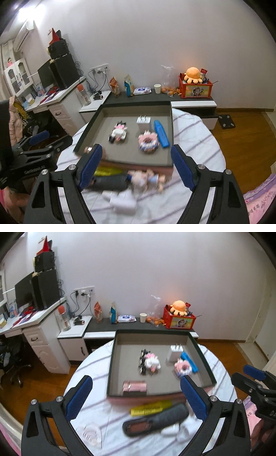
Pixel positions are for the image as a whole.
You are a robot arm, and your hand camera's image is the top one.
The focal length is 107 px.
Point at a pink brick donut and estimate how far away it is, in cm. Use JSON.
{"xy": [148, 143], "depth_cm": 28.7}
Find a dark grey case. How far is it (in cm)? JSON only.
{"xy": [108, 183], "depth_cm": 21.5}
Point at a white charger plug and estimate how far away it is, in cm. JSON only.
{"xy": [143, 123], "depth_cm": 31.3}
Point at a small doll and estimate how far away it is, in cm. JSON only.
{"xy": [146, 177], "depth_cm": 20.6}
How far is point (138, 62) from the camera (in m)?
1.027
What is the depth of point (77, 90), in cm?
106.7
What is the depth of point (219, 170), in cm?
19.0
